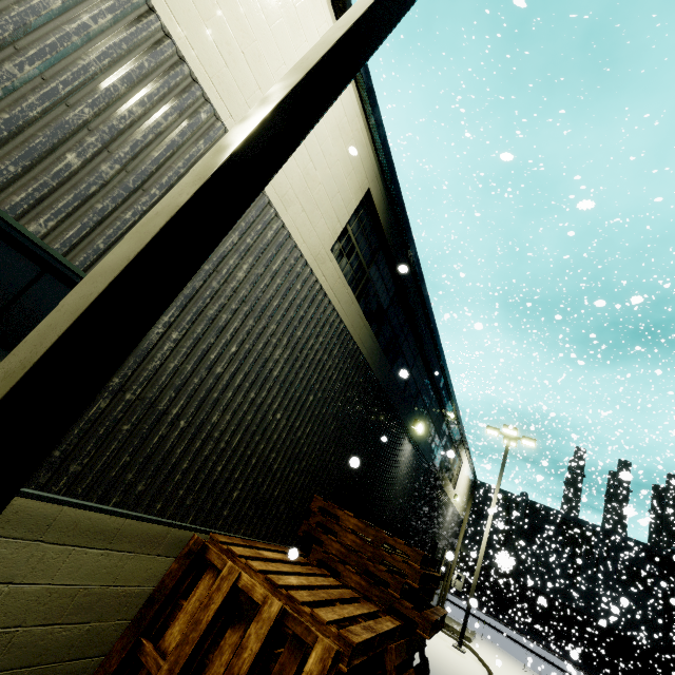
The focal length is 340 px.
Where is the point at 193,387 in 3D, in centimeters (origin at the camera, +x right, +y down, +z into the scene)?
(-151, 53, 354)

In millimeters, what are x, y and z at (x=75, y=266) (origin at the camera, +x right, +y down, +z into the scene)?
(-1926, -523, 2480)

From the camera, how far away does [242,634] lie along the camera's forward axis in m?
3.16

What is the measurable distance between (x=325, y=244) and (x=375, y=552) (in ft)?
15.2

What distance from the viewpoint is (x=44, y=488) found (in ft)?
8.54

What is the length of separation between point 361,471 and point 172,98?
6948 millimetres

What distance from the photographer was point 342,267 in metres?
5.69

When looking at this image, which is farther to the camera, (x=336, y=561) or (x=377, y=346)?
(x=377, y=346)

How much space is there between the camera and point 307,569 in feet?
15.2

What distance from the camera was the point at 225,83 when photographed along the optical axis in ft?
10.7

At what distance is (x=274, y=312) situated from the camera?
434cm

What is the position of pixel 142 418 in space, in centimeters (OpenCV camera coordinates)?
(-181, 75, 314)

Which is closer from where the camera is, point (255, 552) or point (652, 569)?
point (255, 552)

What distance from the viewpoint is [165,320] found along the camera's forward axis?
3.16 meters

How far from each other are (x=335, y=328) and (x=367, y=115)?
3.36m

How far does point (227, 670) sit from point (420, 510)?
10.5 meters

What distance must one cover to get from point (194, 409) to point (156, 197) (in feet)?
6.86

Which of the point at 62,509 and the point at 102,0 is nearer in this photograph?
the point at 102,0

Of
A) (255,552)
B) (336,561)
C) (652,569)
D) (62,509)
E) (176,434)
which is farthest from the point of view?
(652,569)

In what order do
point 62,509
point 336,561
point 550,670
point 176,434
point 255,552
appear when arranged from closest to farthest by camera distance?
point 62,509
point 176,434
point 255,552
point 336,561
point 550,670

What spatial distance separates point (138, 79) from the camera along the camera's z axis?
2.66m

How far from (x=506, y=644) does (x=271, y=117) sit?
34.2 m

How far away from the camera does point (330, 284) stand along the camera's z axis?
207 inches
